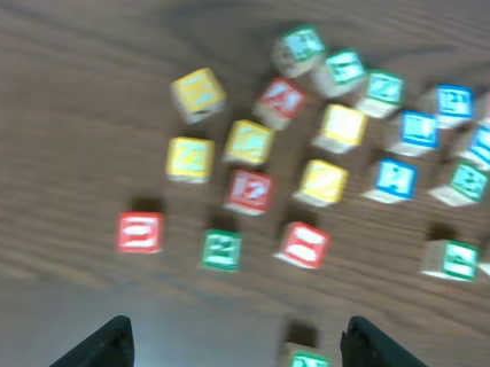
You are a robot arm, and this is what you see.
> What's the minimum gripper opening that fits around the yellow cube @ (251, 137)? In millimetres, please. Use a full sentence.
Measured across, the yellow cube @ (251, 137) comes to 35 mm.
